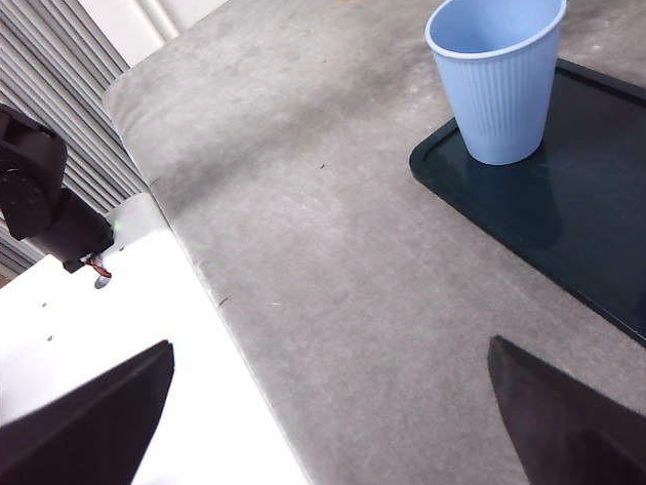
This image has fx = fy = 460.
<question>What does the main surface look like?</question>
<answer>It is a mottled grey surface with a straight edge beside a white area.</answer>
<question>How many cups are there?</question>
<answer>Just one</answer>
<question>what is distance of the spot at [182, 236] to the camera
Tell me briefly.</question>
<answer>The spot at [182, 236] sits about 18.2 inches away.</answer>
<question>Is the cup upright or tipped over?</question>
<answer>Upright</answer>
